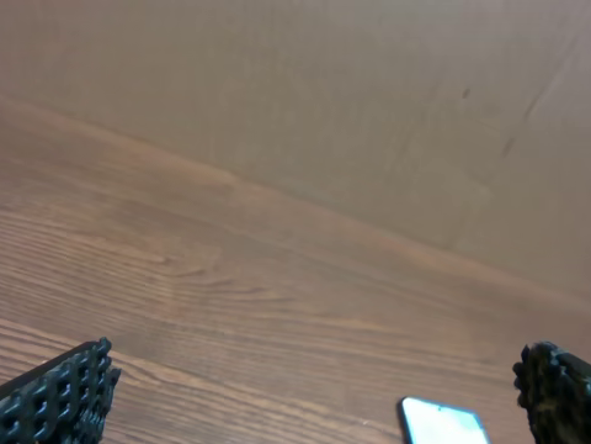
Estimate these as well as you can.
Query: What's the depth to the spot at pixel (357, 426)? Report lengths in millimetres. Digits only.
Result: 305
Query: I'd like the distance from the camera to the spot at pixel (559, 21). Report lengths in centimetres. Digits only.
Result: 52.1
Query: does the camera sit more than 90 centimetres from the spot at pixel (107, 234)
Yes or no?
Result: no
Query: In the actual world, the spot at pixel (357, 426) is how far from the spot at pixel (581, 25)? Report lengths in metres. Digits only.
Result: 0.580
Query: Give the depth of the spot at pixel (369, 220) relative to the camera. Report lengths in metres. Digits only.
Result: 0.656
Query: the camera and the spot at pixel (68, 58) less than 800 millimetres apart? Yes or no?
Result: yes
